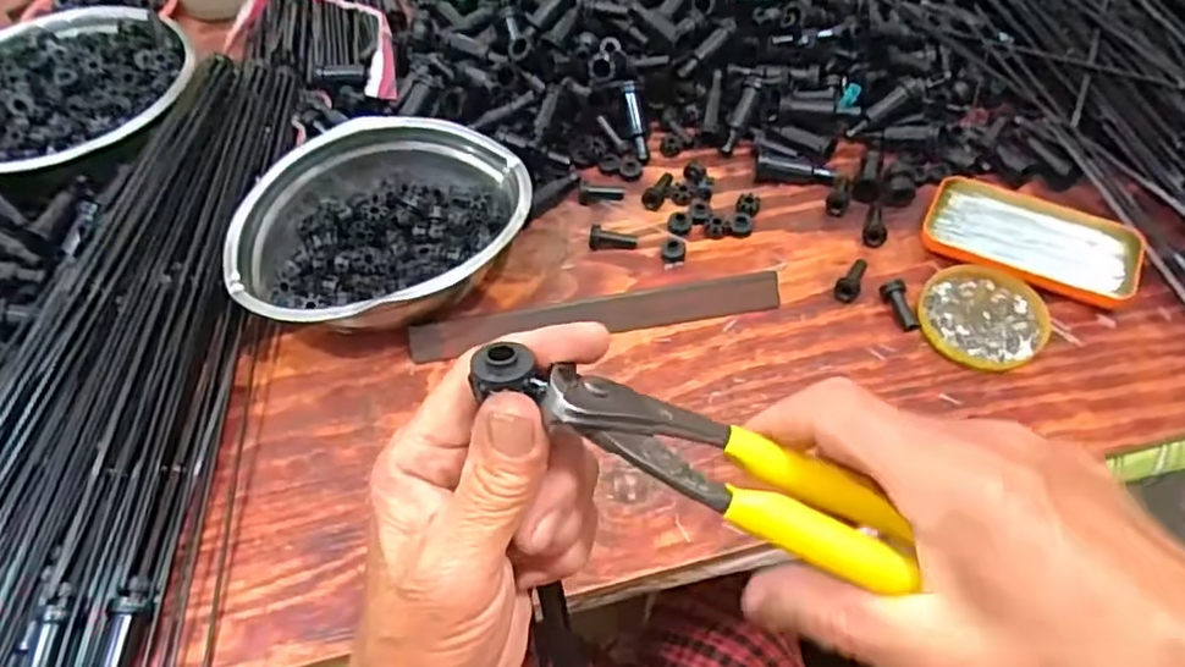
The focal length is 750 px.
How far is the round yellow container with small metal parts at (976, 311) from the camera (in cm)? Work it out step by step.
Opposite edges: (916, 315), (1050, 315)
Physical size: about 9.4 cm
Size in the image = 1050 - 916 = 134 px
Depth = focal length * physical size / size in the image = 750 * 9.4 / 134 = 52.6 cm
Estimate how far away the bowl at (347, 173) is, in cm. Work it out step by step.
Opposite edges: (228, 224), (524, 222)
Physical size: about 22.2 cm
Size in the image = sqrt((524 - 228)^2 + (224 - 222)^2) = 296 px
Depth = focal length * physical size / size in the image = 750 * 22.2 / 296 = 56.2 cm
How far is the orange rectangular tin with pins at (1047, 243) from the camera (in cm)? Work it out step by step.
Opposite edges: (929, 205), (1141, 275)
Physical size: about 16.7 cm
Size in the image = sqrt((1141 - 929)^2 + (275 - 205)^2) = 223 px
Depth = focal length * physical size / size in the image = 750 * 16.7 / 223 = 56.2 cm
